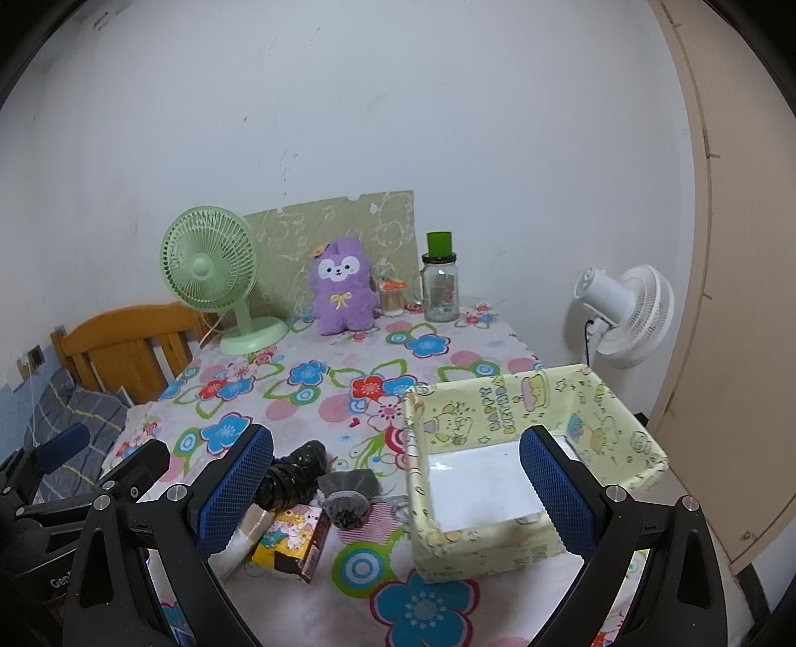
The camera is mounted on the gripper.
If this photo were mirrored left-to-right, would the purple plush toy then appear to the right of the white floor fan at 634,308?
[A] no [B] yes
[B]
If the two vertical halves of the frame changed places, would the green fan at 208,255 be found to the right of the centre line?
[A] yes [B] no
[A]
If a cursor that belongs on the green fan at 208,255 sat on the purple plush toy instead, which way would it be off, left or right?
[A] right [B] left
[A]
